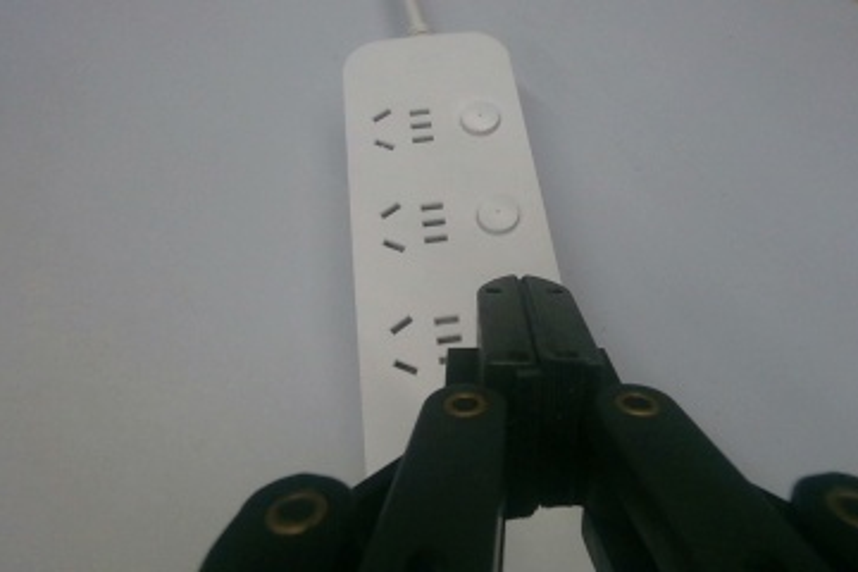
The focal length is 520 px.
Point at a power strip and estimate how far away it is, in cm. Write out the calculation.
Location: (444, 196)
Endpoints: (352, 256), (552, 243)
Apparent span = √((552 − 352)² + (256 − 243)²) = 200 px
Real span ≈ 6.6 cm
Distance = focal length × real span ÷ apparent span = 520 × 6.6 ÷ 200 = 17.2 cm
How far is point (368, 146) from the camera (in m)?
0.187
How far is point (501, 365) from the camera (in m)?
0.074
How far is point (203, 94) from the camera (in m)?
0.237
